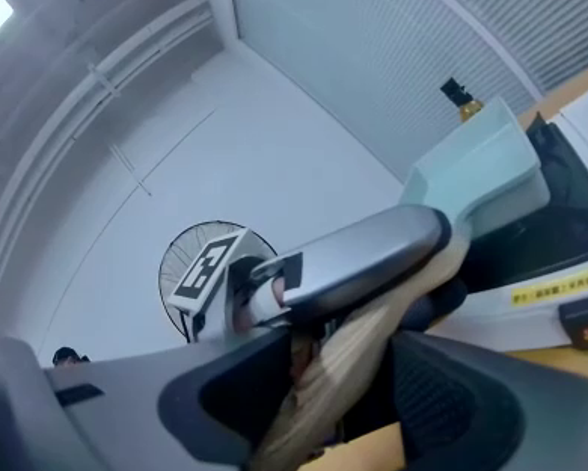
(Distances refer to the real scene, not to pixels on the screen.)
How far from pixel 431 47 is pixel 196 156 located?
1774mm

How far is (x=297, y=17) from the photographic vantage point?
95.4cm

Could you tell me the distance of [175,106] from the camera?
1.82 m

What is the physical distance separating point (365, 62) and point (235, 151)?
1.19 m

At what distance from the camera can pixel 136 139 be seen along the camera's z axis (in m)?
1.81

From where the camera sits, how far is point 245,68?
5.908 ft

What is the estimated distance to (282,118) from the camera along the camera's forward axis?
1.73 m

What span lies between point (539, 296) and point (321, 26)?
138.1cm

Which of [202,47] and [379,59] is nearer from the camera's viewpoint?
[379,59]

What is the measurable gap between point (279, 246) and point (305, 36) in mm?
1397

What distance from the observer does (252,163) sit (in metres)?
1.74

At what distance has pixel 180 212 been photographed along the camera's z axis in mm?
1766

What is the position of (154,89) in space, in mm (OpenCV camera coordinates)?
(-1390, -1332, 1829)

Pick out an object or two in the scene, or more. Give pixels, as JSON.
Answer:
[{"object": "pan", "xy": [481, 177]}]

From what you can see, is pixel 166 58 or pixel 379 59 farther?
pixel 166 58

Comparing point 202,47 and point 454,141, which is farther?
point 202,47

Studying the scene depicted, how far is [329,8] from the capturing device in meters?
0.77

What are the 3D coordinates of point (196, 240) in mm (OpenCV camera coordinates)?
(-580, 36, 1352)
